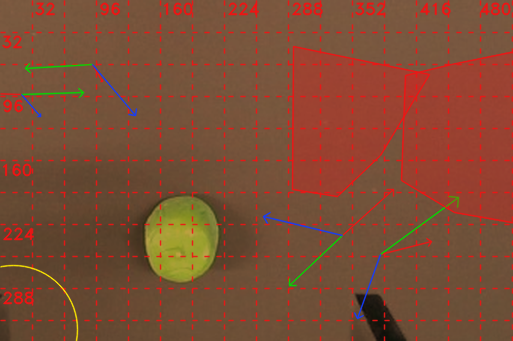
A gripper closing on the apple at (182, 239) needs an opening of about 72 mm.
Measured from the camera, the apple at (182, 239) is 534 mm away.
